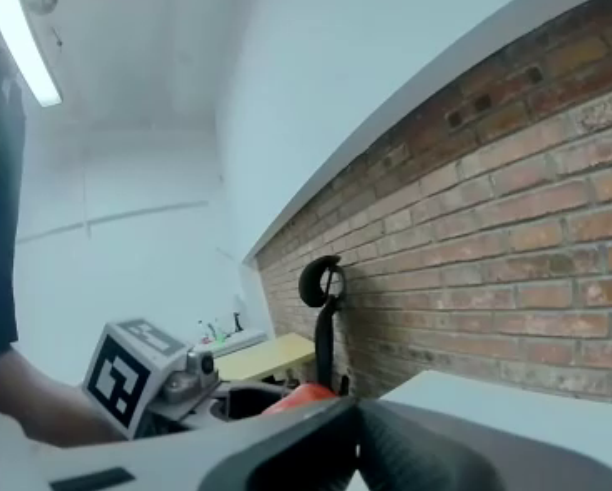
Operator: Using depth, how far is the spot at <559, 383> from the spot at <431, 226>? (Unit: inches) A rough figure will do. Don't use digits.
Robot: Eighteen inches.
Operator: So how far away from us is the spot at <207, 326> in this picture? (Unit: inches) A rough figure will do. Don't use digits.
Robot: Eighty-six inches.
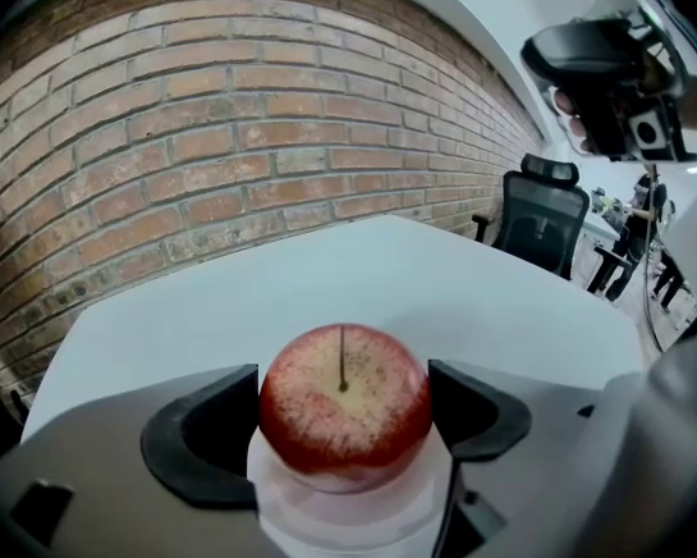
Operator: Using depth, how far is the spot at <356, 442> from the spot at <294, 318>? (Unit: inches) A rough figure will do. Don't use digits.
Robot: Six inches.
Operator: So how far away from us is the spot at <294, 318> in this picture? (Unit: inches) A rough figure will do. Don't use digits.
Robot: Eight inches.
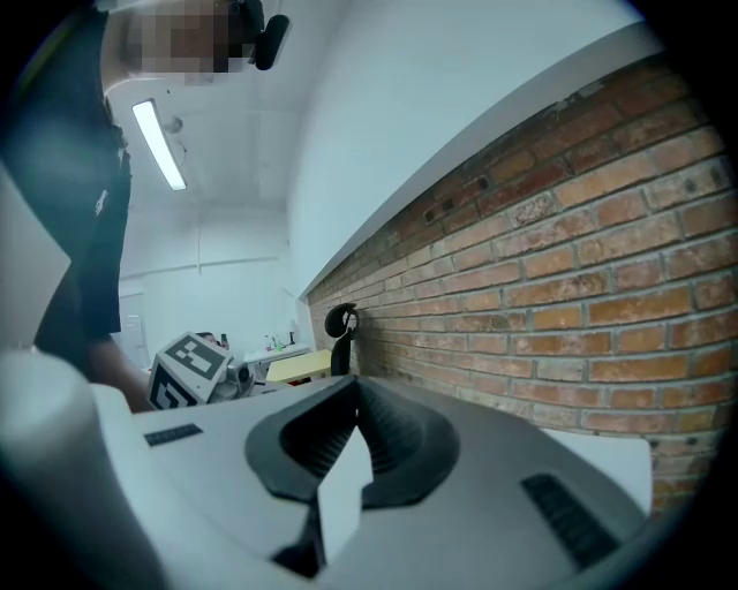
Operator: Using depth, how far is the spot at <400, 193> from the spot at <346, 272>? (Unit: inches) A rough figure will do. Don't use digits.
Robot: Twenty-eight inches.
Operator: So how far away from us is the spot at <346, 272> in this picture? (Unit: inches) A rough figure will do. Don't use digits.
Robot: Forty-three inches.
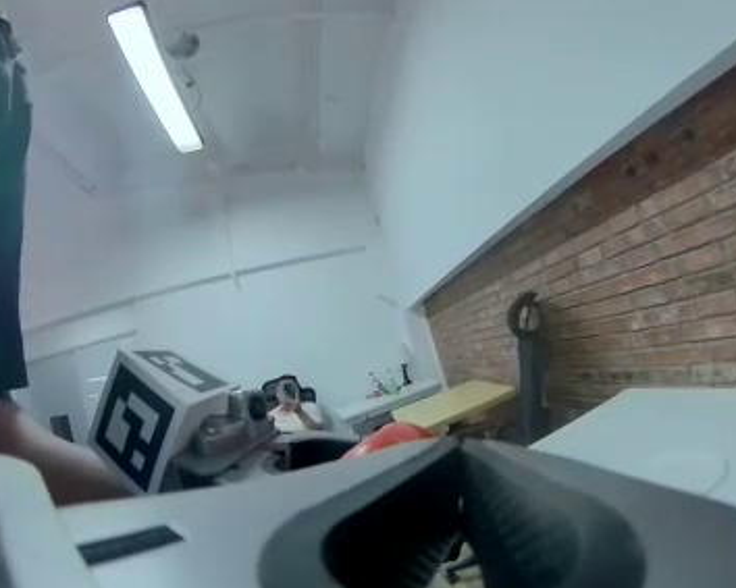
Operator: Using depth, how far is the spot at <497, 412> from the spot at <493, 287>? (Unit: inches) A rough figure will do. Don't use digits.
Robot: Twenty-six inches.
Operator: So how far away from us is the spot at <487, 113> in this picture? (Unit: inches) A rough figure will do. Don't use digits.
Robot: Thirty-eight inches.
